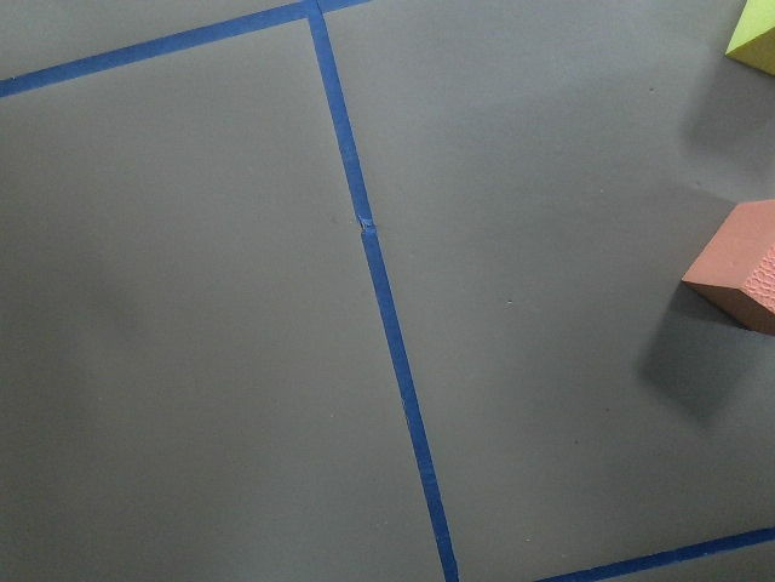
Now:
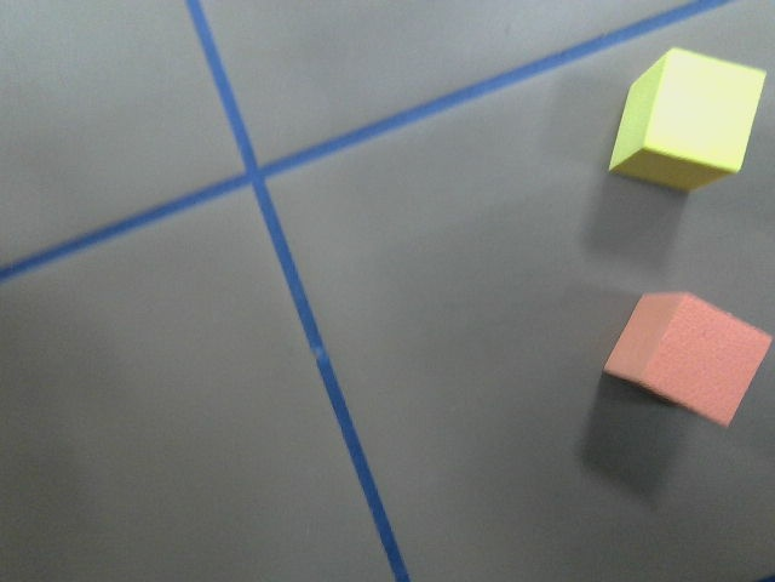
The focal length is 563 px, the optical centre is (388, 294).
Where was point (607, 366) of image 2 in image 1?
[686, 277]
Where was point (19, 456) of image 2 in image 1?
[14, 302]
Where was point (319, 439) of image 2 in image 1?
[355, 320]
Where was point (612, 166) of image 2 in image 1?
[730, 49]
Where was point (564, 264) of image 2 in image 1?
[658, 155]
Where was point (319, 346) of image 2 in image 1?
[366, 216]
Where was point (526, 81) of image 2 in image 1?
out of view
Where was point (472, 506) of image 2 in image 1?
[514, 411]
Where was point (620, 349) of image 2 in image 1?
[706, 259]
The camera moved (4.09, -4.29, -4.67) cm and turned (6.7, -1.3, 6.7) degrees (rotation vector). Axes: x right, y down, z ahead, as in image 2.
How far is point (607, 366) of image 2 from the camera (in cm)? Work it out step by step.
Match in image 1: (686, 277)
Lens distortion: small
Corrected for the turn = (686, 277) rotated by (-6.7, 1.3, -6.7) degrees = (702, 307)
Shift in x = 702 - 607 = 95 px
Pixels from centre = 702 - 388 = 314 px
Depth = (focal length × move right - pixels from centre × move ahead) / shift = (563 × 4.09 - 314 × (-4.67)) / 95 = (2302.67 - (-1466.38)) / 95 = 3769.05 / 95 = 39.7 cm
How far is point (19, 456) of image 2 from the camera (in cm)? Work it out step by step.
Match in image 1: (14, 302)
Lens distortion: small
Corrected for the turn = (14, 302) rotated by (-6.7, 1.3, -6.7) degrees = (35, 411)
Shift in y = 411 - 456 = -45 px
Pixels from centre = 411 - 294 = 117 px
Depth = (focal length × move down - pixels from centre × move ahead) / shift = (563 × (-4.29) - 117 × (-4.67)) / (-45) = (-2415.27 - (-546.39)) / (-45) = -1868.88 / (-45) = 41.5 cm
